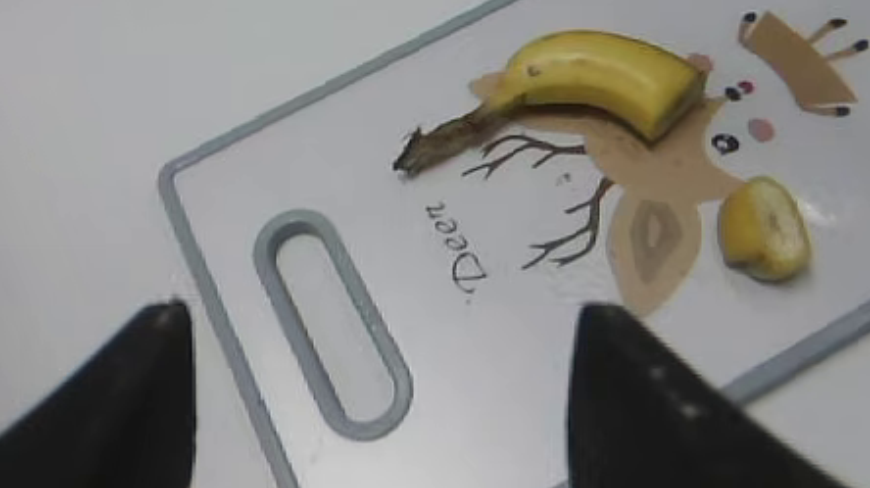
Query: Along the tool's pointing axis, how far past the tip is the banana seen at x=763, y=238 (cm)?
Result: 24.7 cm
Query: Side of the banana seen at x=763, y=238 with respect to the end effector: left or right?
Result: right
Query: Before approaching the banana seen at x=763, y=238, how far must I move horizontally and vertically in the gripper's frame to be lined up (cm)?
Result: 15.8 cm to the right / 10.8 cm down
